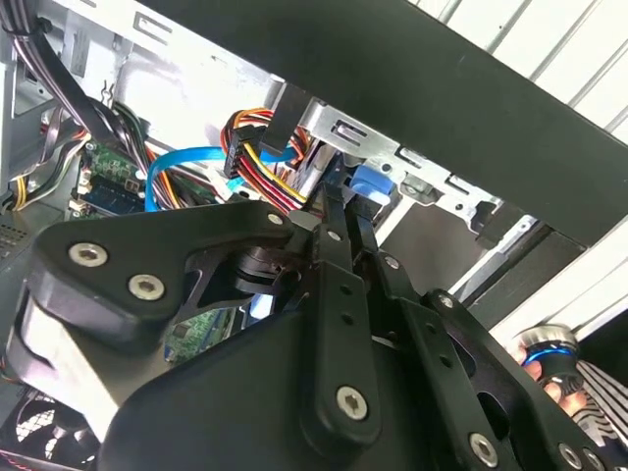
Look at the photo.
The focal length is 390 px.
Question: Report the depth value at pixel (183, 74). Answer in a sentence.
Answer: It's about 11.4 inches away.

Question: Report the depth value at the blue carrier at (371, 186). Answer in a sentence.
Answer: It's about 6.0 inches away.

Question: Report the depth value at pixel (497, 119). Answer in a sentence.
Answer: It's about 4.9 inches away.

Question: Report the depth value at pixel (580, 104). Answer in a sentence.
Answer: It's about 11.5 inches away.

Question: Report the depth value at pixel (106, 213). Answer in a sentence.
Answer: It's about 12.0 inches away.

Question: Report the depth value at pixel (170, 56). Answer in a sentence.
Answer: It's about 4.8 inches away.

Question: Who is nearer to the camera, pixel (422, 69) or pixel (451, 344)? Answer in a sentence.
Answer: Pixel (451, 344) is closest.

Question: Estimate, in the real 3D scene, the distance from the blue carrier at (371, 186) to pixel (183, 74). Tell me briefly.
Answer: Straight line: 8.2 inches.

